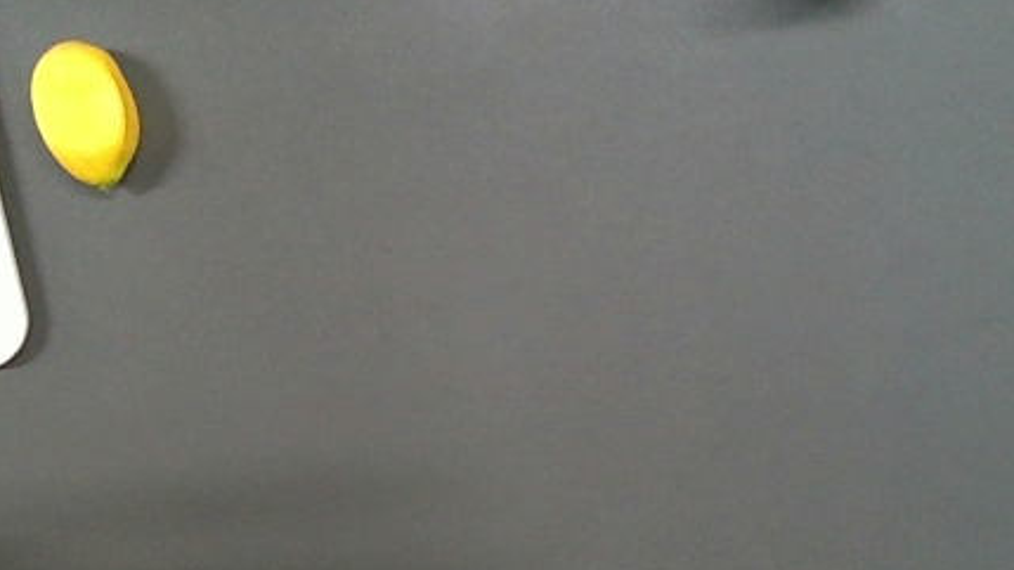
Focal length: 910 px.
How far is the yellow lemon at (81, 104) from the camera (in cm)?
51.3
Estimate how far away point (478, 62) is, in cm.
57.1
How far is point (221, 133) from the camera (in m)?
0.578
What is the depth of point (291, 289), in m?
0.600
